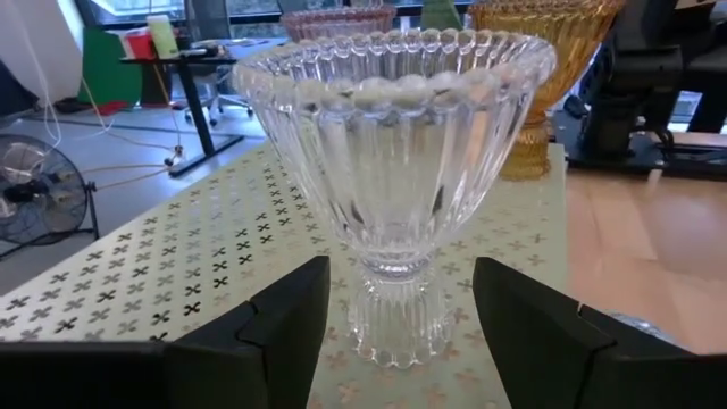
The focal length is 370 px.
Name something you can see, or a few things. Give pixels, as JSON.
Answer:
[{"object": "clear ribbed glass holder", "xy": [391, 170]}]

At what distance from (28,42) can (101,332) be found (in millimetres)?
4652

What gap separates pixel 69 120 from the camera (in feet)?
11.991

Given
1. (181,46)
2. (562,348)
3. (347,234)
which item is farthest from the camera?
(181,46)

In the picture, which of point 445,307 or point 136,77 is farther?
point 136,77

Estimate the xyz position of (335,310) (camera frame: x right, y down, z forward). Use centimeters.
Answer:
(-1.2, 3.8, 13.5)

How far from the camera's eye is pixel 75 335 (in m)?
0.134

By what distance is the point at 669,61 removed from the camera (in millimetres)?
415

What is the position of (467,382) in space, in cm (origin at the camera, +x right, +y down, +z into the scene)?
(2.9, 5.0, 10.6)

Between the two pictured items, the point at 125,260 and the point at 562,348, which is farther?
the point at 125,260

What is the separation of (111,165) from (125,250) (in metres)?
3.048

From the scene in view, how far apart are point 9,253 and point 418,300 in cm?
243.4

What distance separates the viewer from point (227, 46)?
2089mm

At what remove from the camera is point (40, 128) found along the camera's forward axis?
11.008 ft

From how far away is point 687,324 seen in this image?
27.9 centimetres

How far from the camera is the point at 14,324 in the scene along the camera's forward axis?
0.460 ft

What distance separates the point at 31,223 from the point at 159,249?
224.8 centimetres

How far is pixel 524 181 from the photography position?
8.30 inches
